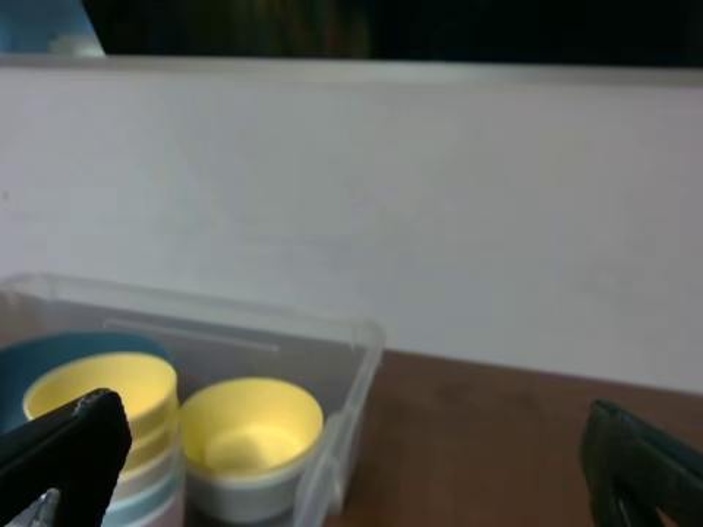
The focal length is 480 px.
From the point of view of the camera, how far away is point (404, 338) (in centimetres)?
64.1

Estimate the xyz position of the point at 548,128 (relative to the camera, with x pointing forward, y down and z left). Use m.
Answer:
(0.524, -0.150, -0.217)

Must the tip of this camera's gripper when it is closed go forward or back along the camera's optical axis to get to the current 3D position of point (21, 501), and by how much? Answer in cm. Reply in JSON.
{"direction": "back", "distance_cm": 2.5}

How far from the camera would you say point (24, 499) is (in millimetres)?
70

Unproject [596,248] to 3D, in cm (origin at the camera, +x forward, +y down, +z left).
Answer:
(54.7, -1.8, -28.2)

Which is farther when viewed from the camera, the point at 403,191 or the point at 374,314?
the point at 374,314

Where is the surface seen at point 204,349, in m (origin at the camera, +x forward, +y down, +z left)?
(0.452, 0.082, 0.141)

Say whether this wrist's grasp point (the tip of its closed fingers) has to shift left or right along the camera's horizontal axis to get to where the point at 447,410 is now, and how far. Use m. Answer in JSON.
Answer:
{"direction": "right", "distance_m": 0.107}

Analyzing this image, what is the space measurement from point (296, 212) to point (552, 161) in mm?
316

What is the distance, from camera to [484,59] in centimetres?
56.0

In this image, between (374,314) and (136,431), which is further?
(374,314)

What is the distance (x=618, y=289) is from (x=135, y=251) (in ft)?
2.16

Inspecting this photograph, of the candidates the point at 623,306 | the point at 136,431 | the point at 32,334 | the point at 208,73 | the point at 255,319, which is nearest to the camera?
the point at 136,431

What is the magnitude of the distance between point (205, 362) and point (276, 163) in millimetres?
280

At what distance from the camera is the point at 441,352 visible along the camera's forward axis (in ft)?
2.08

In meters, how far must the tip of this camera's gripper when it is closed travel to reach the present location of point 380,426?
0.42

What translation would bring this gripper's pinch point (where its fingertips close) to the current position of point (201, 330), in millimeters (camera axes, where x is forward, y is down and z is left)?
(353, 29, 141)

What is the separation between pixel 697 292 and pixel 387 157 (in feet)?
1.27

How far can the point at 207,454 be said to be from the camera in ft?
1.29

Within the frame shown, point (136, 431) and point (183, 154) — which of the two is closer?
point (136, 431)

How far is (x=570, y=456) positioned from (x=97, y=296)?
0.49 metres

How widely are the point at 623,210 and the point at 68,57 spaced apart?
768 millimetres

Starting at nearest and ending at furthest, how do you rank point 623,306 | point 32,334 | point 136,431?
point 136,431
point 32,334
point 623,306

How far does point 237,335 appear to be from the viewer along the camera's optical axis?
44.0 cm

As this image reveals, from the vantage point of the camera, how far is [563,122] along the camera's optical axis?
519 mm

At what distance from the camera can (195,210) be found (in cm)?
66.5

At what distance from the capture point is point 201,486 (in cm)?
33.3
